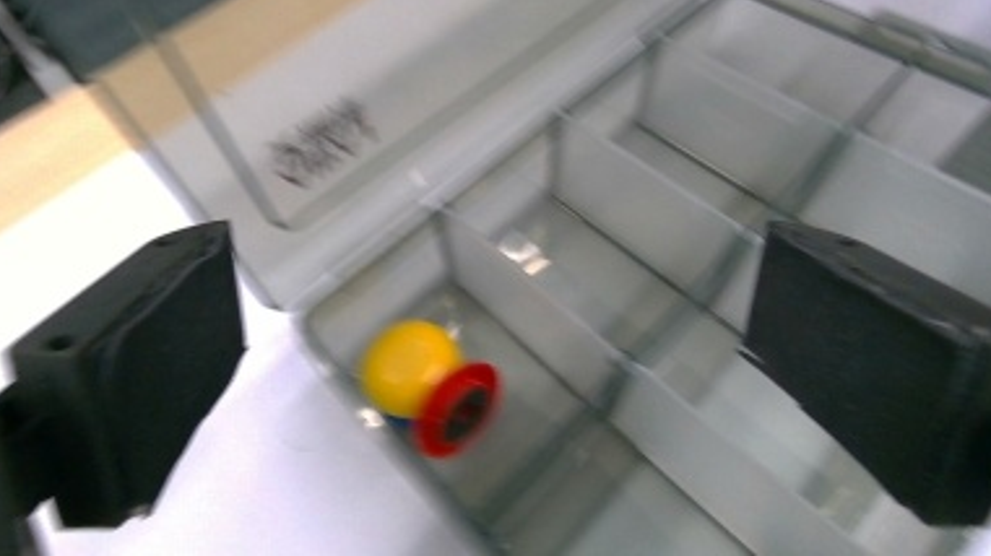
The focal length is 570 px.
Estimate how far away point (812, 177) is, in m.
0.165
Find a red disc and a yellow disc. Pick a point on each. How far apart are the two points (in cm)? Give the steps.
Red disc: pixel (461, 404), depth ~ 14.4 cm
Yellow disc: pixel (412, 357), depth ~ 15.6 cm
Gap in the image plane ~ 1.6 cm
Depth gap = 15.6 - 14.4 = 1.2 cm
Distance = sqrt(gap in the image plane**2 + depth gap**2) = sqrt(1.6**2 + 1.2**2) = 2.0 cm
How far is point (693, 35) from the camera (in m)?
0.200
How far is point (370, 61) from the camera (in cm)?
12.9
